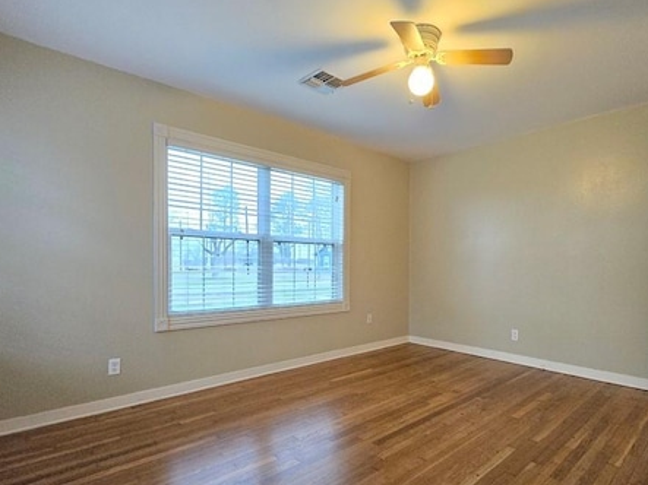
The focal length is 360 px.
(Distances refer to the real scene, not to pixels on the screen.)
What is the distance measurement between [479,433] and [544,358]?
1918mm

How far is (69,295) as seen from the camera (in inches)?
109

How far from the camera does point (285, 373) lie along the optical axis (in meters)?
3.66

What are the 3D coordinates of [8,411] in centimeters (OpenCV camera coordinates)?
(-201, 111, 250)

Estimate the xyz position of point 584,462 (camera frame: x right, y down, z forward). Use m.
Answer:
(1.48, 1.25, 1.78)

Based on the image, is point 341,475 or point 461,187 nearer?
point 341,475

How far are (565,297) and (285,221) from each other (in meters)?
3.02

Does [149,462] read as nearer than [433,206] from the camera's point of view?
Yes

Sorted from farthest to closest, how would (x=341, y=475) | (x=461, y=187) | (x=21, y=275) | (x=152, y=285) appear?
(x=461, y=187), (x=152, y=285), (x=21, y=275), (x=341, y=475)

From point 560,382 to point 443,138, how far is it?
284cm

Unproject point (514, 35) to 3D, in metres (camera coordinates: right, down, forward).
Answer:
(1.20, -1.27, 2.25)

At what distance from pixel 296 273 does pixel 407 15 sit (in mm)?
2579

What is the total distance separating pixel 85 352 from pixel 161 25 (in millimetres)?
2265

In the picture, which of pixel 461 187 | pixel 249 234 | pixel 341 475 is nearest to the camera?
pixel 341 475

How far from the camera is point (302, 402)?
9.38 ft

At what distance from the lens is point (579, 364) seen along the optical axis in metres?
3.26

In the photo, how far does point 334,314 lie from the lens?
4226mm

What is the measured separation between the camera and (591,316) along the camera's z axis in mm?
3236

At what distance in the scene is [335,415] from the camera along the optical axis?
2.57 meters

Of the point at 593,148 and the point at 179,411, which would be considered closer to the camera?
the point at 179,411

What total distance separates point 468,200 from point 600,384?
2439mm

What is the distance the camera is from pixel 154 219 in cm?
314

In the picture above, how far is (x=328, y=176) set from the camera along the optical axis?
421 cm
